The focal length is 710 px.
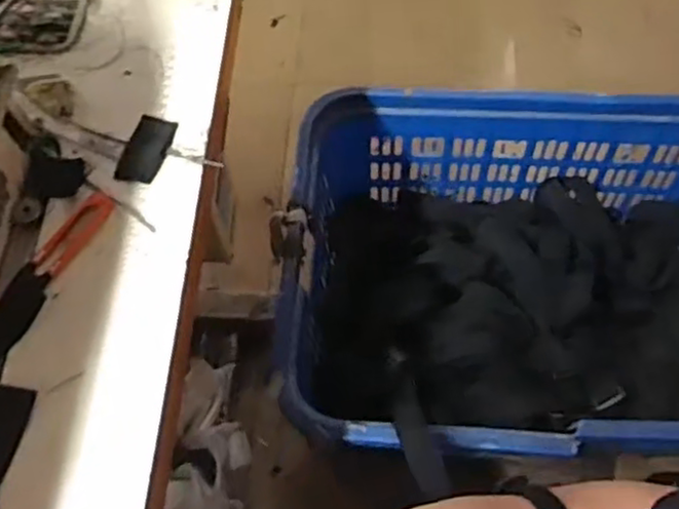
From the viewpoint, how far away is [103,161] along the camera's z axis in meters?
0.558

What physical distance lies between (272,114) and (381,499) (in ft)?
2.446

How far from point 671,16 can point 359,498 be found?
116.3 cm

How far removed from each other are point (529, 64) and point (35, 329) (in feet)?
4.161

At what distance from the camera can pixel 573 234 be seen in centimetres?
93.6

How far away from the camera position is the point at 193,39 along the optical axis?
61.2 centimetres

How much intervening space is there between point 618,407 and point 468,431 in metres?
0.275

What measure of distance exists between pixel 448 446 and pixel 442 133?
422mm

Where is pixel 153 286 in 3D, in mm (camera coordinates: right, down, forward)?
(-130, 22, 518)

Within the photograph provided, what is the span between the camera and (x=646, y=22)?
146.5 centimetres

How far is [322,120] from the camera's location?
858 mm

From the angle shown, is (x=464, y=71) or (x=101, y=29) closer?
(x=101, y=29)

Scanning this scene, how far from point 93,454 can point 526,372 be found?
55.6 cm

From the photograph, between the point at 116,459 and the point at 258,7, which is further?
the point at 258,7

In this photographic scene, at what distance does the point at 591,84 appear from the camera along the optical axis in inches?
59.94

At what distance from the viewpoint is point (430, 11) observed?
150.4 centimetres

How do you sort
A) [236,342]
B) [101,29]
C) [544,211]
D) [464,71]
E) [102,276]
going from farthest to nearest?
[464,71] > [236,342] > [544,211] > [101,29] > [102,276]

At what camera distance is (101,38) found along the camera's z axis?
2.024 ft

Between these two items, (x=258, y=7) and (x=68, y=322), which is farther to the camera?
(x=258, y=7)

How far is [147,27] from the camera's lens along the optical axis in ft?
2.033

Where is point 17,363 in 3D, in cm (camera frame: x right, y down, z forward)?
(-21.0, 7.1, 49.4)

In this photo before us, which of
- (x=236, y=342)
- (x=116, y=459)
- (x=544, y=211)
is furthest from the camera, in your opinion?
(x=236, y=342)

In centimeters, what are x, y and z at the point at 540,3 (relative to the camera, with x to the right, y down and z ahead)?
(44.8, -56.0, 152.2)
